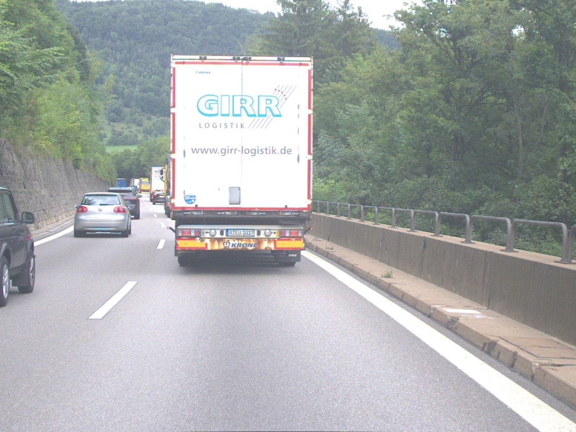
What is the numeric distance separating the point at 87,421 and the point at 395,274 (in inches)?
529

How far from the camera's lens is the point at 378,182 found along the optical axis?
56684 millimetres

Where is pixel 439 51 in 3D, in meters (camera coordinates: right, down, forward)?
(6.10, -6.58, 49.64)

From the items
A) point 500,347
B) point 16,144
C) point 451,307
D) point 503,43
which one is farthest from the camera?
point 16,144

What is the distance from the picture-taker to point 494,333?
12496mm

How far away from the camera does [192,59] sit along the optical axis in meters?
21.4

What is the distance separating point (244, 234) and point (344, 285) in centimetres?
238

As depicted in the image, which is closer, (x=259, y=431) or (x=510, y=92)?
(x=259, y=431)

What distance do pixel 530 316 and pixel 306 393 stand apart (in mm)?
4494

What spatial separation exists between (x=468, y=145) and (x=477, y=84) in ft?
12.3

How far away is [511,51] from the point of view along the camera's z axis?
3671 centimetres

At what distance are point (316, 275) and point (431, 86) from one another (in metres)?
26.0

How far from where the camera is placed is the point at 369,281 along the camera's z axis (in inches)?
842

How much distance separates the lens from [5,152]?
38168 mm

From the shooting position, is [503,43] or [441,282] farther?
[503,43]

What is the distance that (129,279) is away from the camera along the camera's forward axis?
21202mm

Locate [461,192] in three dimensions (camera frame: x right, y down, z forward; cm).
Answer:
(540, -72, 3855)

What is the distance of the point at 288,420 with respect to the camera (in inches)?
331

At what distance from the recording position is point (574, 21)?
27.9 m

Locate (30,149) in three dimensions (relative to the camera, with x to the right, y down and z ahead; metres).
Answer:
(-9.36, -2.40, 44.73)

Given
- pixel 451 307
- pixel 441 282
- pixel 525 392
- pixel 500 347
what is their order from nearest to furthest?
pixel 525 392, pixel 500 347, pixel 451 307, pixel 441 282

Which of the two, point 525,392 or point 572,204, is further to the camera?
point 572,204

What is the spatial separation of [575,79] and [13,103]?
55.6ft
